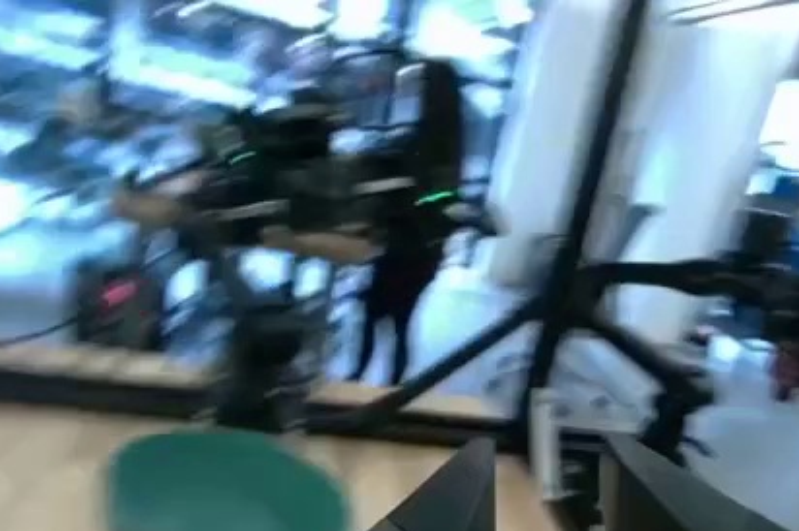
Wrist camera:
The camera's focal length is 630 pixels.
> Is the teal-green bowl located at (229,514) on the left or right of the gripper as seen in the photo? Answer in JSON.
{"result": "left"}
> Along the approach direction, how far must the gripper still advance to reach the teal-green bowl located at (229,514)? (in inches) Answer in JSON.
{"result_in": 10.5}
